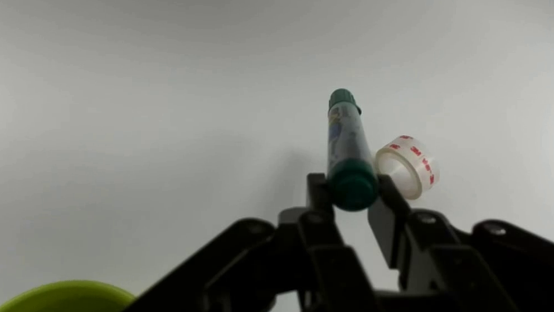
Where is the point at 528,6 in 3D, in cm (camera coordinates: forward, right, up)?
(41.8, 25.6, 15.2)

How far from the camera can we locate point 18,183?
269 millimetres

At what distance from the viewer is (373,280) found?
0.285 metres

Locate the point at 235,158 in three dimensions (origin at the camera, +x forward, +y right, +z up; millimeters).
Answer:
(301, -31, -2)

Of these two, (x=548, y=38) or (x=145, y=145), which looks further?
(x=548, y=38)

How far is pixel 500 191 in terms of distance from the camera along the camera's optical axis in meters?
0.328

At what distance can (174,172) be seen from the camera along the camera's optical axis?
0.289 metres

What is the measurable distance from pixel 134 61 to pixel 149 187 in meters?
0.104

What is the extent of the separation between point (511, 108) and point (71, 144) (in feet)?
1.186

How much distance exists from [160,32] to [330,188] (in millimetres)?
239

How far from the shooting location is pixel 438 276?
9.6 cm

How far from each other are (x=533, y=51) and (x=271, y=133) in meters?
0.276

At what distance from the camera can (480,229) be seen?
0.402 feet

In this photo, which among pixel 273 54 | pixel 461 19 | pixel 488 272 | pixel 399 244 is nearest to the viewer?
pixel 488 272

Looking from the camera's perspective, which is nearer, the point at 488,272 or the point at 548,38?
the point at 488,272

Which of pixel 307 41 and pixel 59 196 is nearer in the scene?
pixel 59 196

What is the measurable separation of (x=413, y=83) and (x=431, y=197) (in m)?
0.102

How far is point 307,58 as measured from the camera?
34.6 centimetres

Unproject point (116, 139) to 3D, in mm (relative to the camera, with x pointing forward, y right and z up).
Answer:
(291, -114, 12)

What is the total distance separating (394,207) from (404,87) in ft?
0.774

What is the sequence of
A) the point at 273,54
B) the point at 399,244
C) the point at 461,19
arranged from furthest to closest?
the point at 461,19 → the point at 273,54 → the point at 399,244

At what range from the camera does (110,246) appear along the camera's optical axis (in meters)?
0.264

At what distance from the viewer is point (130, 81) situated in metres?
0.310
